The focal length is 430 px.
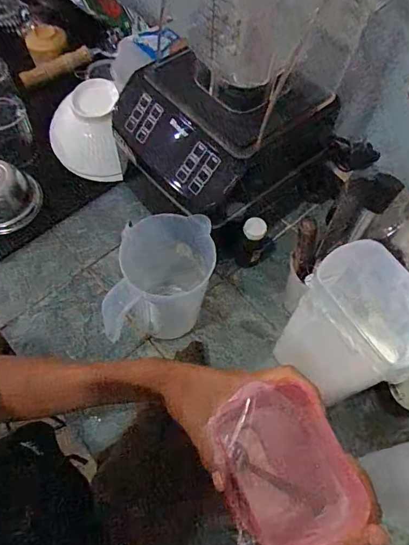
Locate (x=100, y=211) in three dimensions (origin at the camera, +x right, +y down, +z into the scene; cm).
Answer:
(-17.2, -10.1, 70.2)

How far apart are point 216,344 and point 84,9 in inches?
26.21

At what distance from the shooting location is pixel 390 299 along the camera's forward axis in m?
0.439

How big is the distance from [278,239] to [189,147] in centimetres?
24.1

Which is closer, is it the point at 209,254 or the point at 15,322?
the point at 209,254

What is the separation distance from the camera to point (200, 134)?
0.530 metres

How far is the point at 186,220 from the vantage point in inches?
20.34

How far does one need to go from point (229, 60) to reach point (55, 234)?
1.218 ft

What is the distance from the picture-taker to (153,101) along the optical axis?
560 millimetres

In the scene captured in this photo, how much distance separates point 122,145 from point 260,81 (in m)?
0.207

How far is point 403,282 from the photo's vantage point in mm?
419

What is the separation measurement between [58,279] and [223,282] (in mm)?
251

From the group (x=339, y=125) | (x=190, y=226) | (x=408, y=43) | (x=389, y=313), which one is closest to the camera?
(x=389, y=313)

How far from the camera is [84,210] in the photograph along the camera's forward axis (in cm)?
70.5

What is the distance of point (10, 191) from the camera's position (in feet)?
2.119

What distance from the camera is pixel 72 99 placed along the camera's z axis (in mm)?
670

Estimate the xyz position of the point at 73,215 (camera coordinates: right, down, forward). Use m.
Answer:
(-0.216, -0.094, 0.700)

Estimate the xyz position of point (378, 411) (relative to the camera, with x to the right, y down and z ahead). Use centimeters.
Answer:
(23.6, 18.9, 60.0)

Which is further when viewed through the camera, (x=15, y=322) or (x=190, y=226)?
(x=15, y=322)

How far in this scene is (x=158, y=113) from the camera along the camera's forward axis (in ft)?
1.830

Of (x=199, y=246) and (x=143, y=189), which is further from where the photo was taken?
(x=143, y=189)

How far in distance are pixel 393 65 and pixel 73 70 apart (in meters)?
0.567

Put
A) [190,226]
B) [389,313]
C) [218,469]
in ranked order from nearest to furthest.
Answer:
[218,469] → [389,313] → [190,226]
